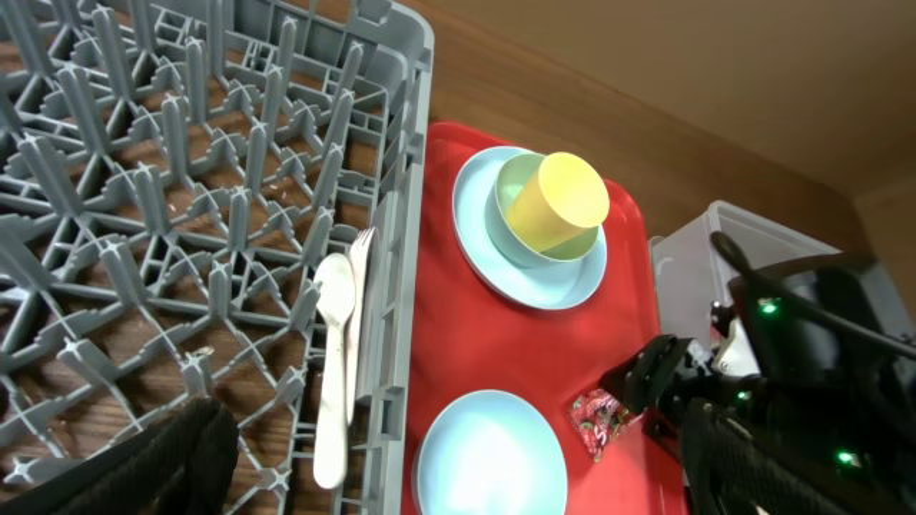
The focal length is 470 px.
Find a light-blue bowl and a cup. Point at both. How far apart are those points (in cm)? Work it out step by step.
Light-blue bowl: pixel (491, 465), depth ~ 36.1 cm
Cup: pixel (561, 205), depth ~ 39.9 cm
Offset across the image ~ 21.7 cm
Depth offset = 39.9 - 36.1 = 3.8 cm
Distance = sqrt(offset across the image**2 + depth offset**2) = sqrt(21.7**2 + 3.8**2) = 22.0 cm
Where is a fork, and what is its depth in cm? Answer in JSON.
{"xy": [358, 255], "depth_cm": 35.7}
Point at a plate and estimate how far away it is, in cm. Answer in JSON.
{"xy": [554, 286], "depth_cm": 47.1}
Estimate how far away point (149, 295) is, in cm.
30.3
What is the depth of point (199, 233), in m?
0.34
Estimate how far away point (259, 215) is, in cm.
36.6
